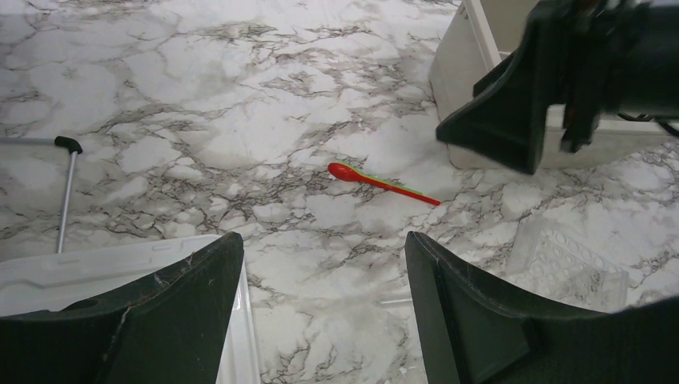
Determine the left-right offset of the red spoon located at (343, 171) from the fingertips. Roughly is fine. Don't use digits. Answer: Right: one centimetre.
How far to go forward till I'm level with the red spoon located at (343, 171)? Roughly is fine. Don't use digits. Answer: Twenty-one centimetres.
